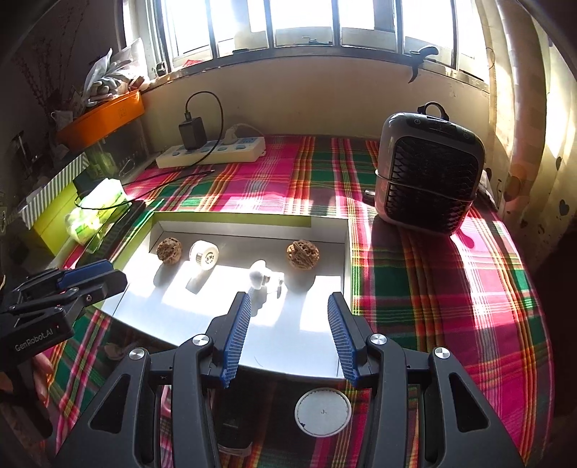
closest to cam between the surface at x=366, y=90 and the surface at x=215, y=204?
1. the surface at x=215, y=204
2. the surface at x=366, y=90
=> 1. the surface at x=215, y=204
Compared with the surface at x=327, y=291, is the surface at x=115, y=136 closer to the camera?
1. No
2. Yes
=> 1. No
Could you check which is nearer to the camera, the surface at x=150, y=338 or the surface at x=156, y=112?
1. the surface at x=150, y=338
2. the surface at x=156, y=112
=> 1. the surface at x=150, y=338
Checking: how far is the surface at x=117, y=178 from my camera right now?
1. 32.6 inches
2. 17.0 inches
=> 2. 17.0 inches
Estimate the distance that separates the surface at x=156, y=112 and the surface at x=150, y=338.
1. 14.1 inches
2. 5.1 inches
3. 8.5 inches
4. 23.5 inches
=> 4. 23.5 inches
